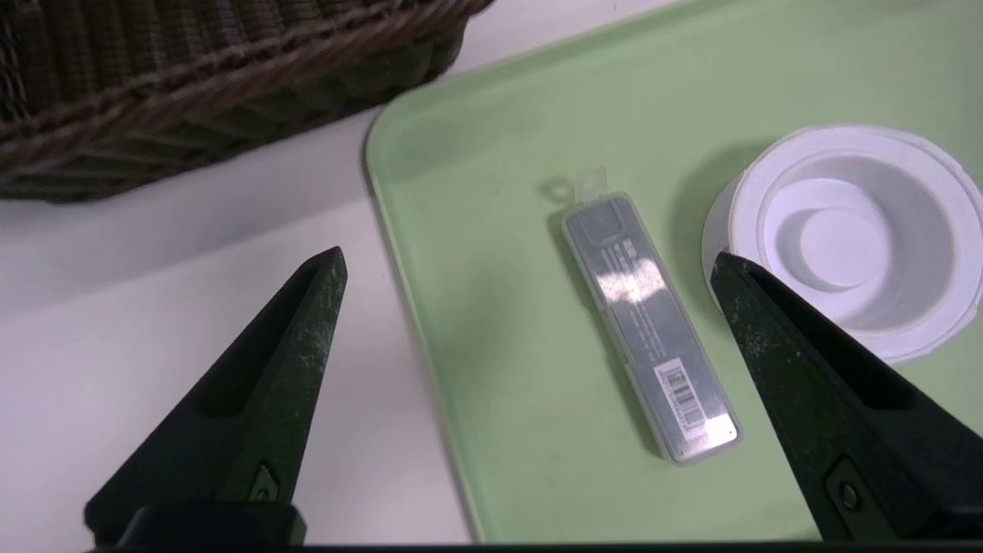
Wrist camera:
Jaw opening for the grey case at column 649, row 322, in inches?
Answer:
1.3 inches.
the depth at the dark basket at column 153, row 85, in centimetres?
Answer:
16.9 centimetres.
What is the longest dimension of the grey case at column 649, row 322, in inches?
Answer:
4.9 inches.
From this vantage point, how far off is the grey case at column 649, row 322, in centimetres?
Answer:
22.4 centimetres.
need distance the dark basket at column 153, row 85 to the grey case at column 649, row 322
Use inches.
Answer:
8.4 inches.
